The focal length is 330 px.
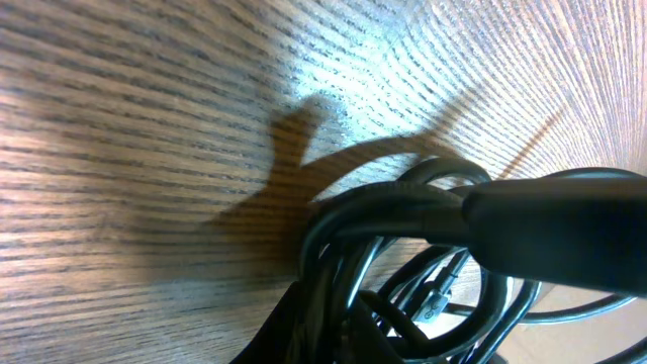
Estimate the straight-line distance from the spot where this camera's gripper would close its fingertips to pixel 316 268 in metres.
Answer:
0.018

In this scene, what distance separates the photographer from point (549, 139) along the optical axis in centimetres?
14.7

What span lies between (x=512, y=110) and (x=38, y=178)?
12.5cm

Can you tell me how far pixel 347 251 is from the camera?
80 millimetres

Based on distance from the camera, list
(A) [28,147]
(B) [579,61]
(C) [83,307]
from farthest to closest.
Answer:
(B) [579,61], (C) [83,307], (A) [28,147]

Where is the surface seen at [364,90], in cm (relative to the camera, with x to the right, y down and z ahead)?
(0.8, -2.0, 6.9)

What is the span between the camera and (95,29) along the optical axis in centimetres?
4.0

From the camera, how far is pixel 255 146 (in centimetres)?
6.3

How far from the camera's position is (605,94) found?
0.150 metres

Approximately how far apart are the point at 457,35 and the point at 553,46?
4.8 centimetres

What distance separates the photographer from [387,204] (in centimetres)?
7.4

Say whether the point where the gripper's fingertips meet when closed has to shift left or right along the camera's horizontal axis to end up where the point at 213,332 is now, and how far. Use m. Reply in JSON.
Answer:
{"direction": "left", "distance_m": 0.031}

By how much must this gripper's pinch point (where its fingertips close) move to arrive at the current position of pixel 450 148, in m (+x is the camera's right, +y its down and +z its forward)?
(0.041, -0.045, 0.008)

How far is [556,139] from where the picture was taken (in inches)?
5.97

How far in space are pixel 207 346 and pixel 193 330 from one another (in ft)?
0.040

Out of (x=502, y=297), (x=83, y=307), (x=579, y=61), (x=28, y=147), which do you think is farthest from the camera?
(x=579, y=61)

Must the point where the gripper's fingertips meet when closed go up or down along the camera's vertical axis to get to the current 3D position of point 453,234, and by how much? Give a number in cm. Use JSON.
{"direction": "up", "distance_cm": 2.4}

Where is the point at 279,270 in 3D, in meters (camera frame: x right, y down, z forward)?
(-0.013, 0.025, 0.092)

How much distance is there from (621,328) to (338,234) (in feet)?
2.862

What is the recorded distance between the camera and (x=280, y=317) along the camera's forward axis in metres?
0.070

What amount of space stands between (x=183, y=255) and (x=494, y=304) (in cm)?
7.8

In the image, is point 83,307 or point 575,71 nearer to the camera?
point 83,307

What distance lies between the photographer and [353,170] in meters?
0.083

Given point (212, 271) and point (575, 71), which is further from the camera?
point (575, 71)

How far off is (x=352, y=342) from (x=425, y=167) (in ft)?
0.174

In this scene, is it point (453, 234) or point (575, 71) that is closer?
point (453, 234)

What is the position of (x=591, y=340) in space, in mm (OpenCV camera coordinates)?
(564, 331, 684)
